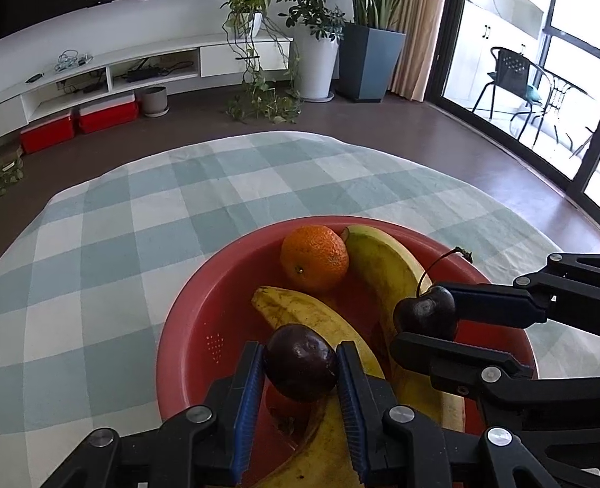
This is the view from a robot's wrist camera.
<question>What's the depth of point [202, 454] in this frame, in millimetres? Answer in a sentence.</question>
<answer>The z-distance from the camera to point [202, 454] is 63 millimetres.</answer>
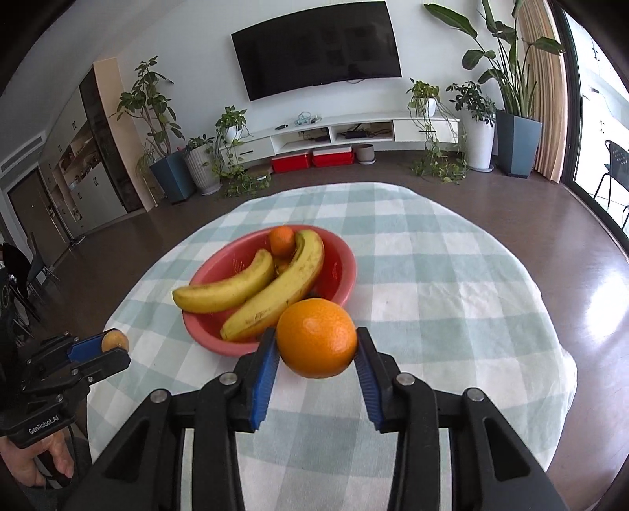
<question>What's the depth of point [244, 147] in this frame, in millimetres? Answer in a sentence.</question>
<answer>The z-distance from the camera to point [244, 147] is 1817 millimetres.</answer>
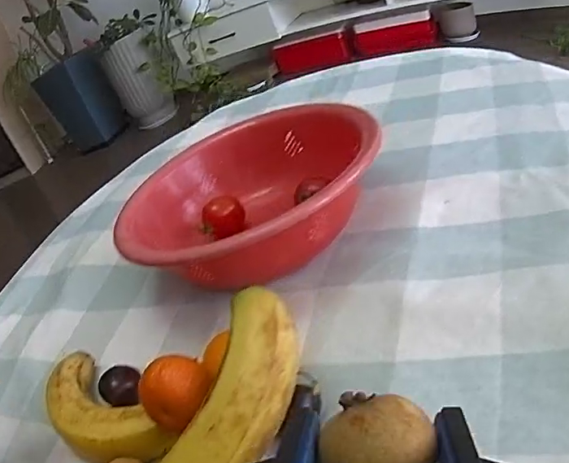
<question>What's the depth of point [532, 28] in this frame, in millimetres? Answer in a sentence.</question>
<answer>The z-distance from the camera to point [532, 28] is 1826 millimetres.</answer>
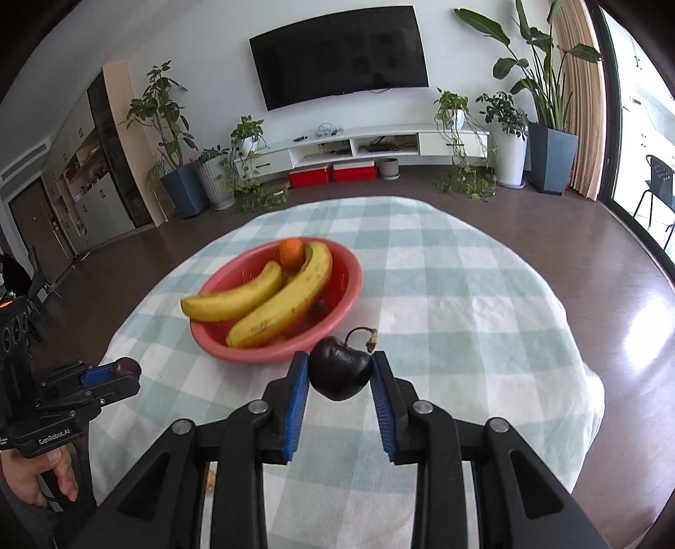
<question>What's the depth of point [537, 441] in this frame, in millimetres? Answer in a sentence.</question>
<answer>The z-distance from the camera to point [537, 441] is 139 millimetres.</answer>
